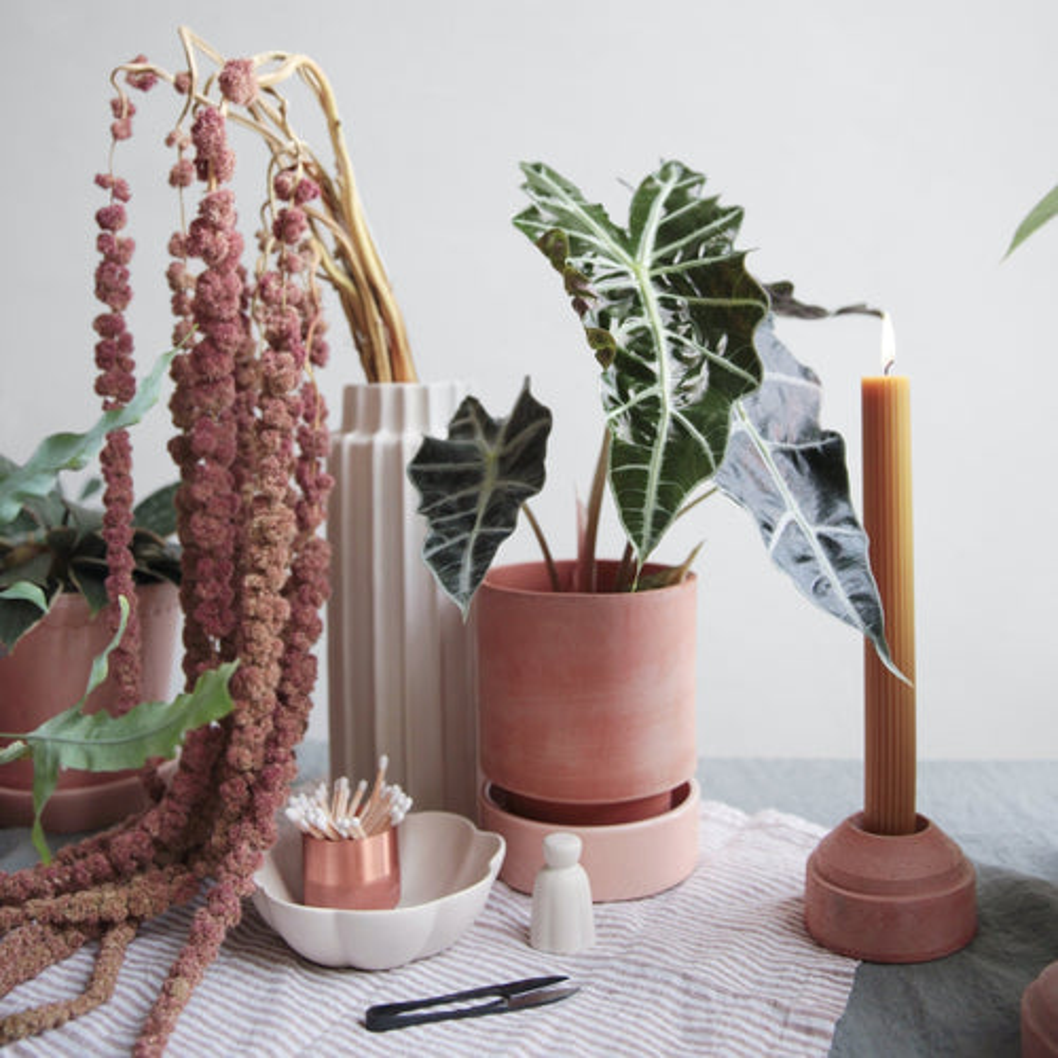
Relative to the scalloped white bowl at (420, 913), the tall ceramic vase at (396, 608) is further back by 18.6 centimeters.
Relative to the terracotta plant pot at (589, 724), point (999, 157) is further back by 45.9 centimeters.
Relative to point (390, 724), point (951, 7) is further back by 33.4 centimeters.
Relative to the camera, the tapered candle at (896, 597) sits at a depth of 102.3 centimeters.
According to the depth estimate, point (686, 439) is 91.5 centimeters from the camera.
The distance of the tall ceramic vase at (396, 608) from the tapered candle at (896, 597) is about 32.6 centimeters.
